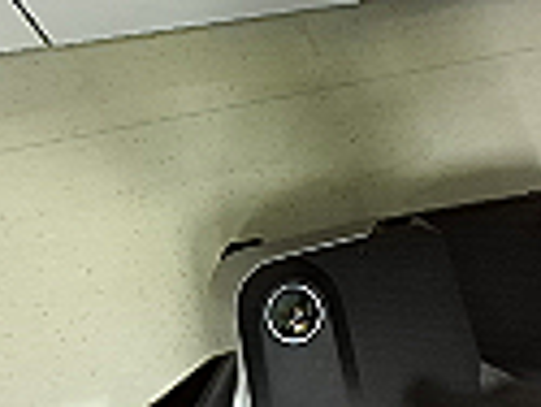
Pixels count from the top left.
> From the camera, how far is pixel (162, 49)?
72.1 centimetres.
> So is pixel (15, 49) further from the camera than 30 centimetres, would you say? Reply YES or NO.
YES.
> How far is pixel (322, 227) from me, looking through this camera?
69.5 centimetres.
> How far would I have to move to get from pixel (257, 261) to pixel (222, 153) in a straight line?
35.5 centimetres.
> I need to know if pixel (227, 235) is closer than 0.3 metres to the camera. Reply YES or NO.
NO.
